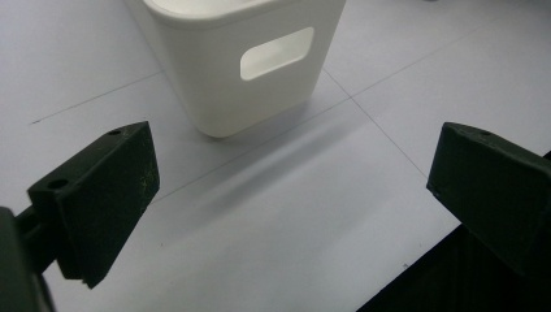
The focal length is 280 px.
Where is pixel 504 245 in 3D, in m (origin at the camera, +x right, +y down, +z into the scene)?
(0.053, 0.021, 0.064)

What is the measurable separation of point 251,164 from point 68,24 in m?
0.199

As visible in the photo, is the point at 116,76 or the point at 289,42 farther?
the point at 289,42

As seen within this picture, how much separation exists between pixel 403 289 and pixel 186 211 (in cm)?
12.3

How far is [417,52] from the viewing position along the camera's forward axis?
23.3cm

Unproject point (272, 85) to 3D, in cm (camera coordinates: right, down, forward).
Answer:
(-0.1, -3.9, 15.5)

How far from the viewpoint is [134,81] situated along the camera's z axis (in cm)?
20.3

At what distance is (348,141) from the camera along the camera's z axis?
18.7cm

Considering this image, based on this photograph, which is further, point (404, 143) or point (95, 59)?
point (95, 59)

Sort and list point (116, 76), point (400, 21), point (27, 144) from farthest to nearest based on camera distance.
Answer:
point (400, 21)
point (116, 76)
point (27, 144)

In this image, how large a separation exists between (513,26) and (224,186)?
0.297 m

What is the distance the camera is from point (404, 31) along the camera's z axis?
245 mm

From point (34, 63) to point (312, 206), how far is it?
22.6 cm

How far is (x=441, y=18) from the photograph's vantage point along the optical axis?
0.256 m

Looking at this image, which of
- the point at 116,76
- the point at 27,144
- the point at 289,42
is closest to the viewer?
the point at 27,144

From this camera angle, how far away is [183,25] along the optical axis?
9.9cm

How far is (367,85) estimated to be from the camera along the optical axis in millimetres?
213

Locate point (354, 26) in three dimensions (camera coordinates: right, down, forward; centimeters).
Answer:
(7.0, -11.3, 24.5)

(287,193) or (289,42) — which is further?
(289,42)

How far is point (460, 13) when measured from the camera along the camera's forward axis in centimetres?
26.1

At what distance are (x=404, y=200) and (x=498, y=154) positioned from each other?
0.365 ft

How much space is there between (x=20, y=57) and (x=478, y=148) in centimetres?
28.6

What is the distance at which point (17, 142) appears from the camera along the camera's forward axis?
0.569 feet
